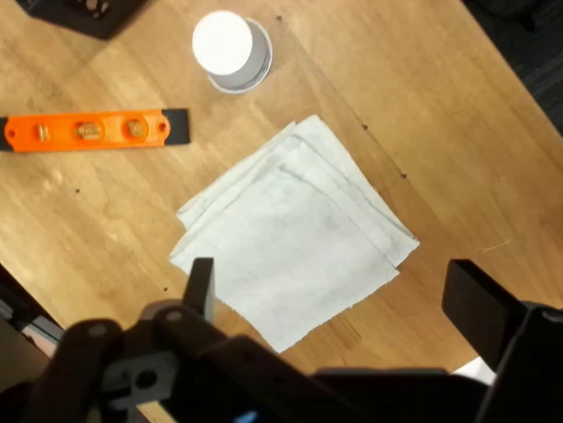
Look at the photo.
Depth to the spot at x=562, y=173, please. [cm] Approximately 46.3 centimeters.
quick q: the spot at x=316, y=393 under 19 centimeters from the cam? yes
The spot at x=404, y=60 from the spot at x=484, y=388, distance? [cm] roughly 40.9 centimeters
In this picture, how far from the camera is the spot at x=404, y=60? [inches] About 17.6 inches.
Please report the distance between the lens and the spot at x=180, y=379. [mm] Maybe 113 millimeters.
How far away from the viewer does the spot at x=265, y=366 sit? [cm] Its depth is about 8.8 centimeters.
